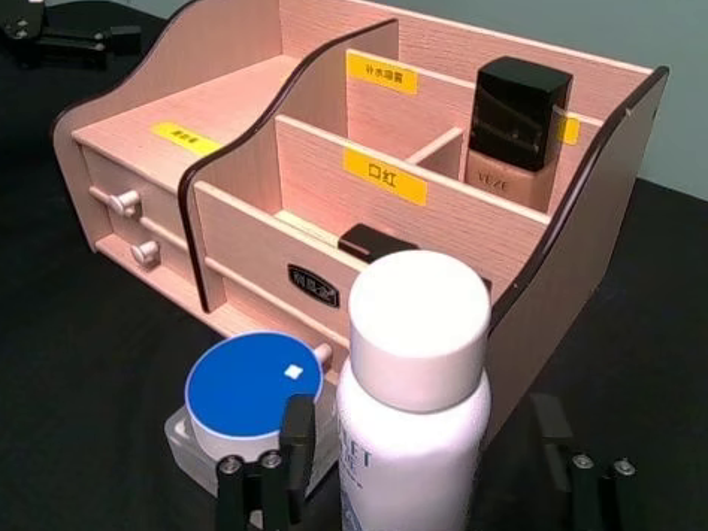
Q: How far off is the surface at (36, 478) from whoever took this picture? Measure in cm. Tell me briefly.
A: Looking through the camera, the surface at (36, 478) is about 27.0 centimeters away.
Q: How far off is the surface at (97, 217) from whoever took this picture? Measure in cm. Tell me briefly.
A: Looking through the camera, the surface at (97, 217) is about 38.2 centimeters away.
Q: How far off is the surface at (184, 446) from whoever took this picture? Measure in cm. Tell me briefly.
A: Looking through the camera, the surface at (184, 446) is about 24.4 centimeters away.
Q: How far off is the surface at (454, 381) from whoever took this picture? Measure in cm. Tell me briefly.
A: Looking through the camera, the surface at (454, 381) is about 14.0 centimeters away.
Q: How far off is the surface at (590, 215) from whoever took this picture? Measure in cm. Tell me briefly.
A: Looking through the camera, the surface at (590, 215) is about 25.8 centimeters away.
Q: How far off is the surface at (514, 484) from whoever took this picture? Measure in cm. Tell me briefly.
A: Looking through the camera, the surface at (514, 484) is about 26.0 centimeters away.
